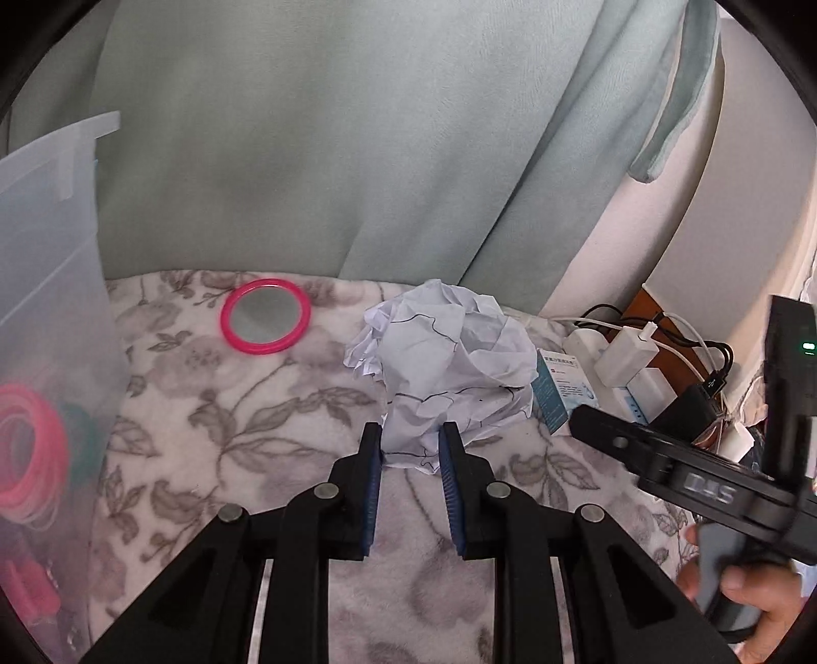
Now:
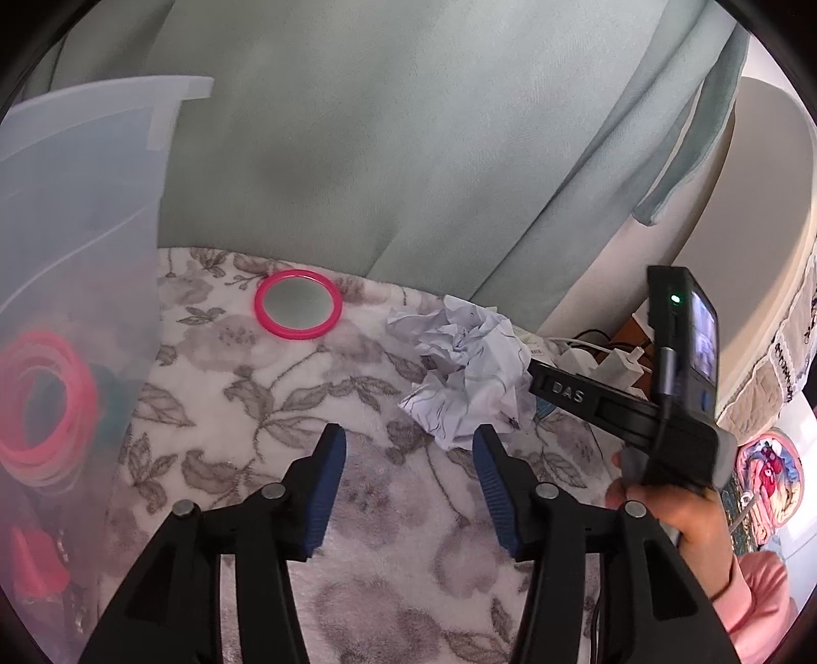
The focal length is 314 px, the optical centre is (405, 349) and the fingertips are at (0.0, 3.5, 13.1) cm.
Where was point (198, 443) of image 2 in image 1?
[165, 473]
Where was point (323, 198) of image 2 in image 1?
[279, 201]
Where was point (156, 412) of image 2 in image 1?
[127, 444]
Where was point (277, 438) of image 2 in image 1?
[240, 463]
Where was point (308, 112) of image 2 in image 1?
[247, 116]
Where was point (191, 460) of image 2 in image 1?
[158, 490]
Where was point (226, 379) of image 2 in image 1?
[191, 405]
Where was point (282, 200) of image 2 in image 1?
[237, 211]
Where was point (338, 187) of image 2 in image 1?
[293, 188]
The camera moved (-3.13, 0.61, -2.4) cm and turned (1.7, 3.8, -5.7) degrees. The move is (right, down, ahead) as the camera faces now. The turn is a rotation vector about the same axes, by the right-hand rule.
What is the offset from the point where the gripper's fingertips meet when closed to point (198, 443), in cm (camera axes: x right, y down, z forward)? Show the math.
Match in image 1: (165, 473)
Lens distortion: too large to triangulate
Estimated depth ≈ 13.2 cm
Right of the camera ≈ -10.8 cm
Down from the camera ≈ 4.9 cm
Offset = (right, down, depth) − fingertips = (-10.8, 4.9, 13.2) − (0.0, 3.5, 13.1) = (-10.8, 1.4, 0.1) cm
If I closed now, would that point be between the fingertips? no
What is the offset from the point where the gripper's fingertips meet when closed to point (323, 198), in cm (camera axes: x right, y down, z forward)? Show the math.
Match in image 1: (279, 201)
Lens distortion: too large to triangulate
Estimated depth ≈ 22.1 cm
Right of the camera ≈ -6.5 cm
Down from the camera ≈ -11.9 cm
Offset = (right, down, depth) − fingertips = (-6.5, -11.9, 22.1) − (0.0, 3.5, 13.1) = (-6.5, -15.4, 9.0) cm
If I closed now, would that point be between the fingertips? no
